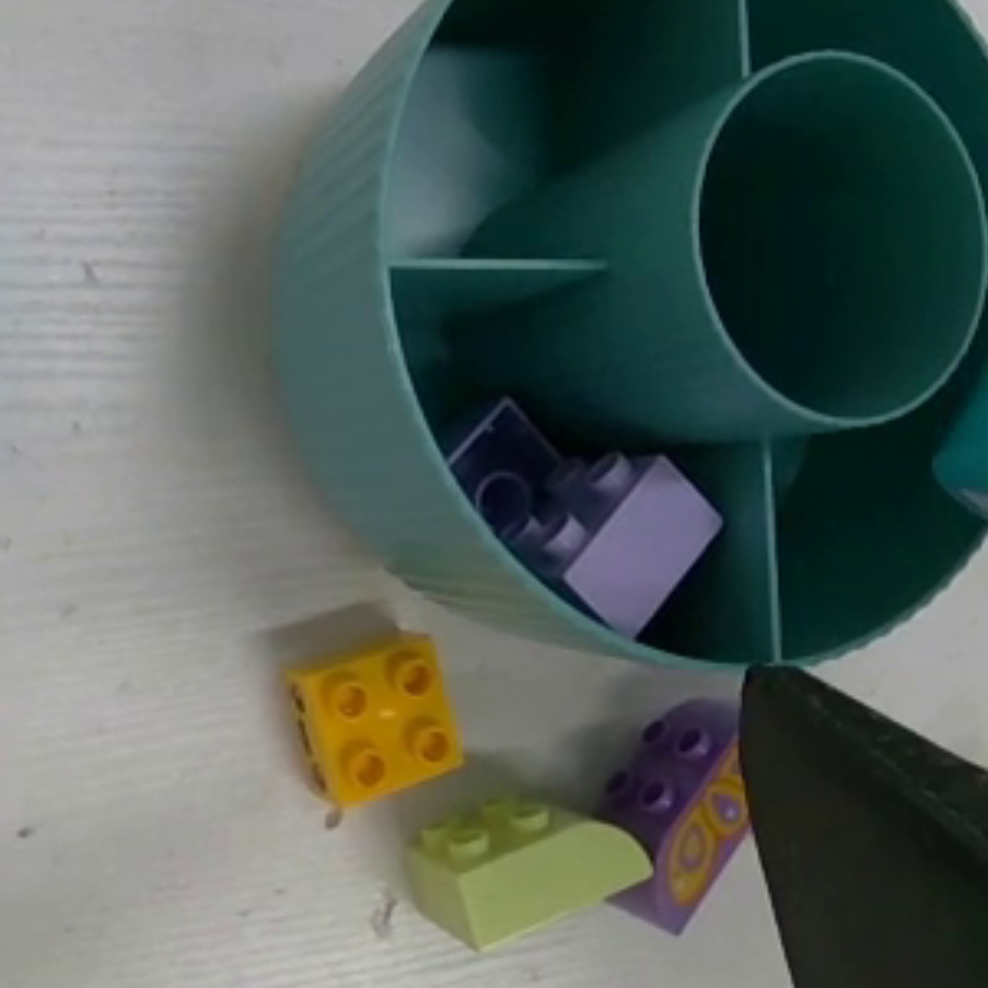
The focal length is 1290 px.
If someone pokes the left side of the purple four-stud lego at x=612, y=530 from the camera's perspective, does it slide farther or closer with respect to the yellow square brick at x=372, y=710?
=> farther
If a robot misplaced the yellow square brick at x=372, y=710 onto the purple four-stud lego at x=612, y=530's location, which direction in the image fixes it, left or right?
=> left
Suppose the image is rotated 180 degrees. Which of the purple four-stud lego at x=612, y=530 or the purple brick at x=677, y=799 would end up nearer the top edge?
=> the purple brick
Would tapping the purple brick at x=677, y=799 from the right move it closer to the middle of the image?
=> yes
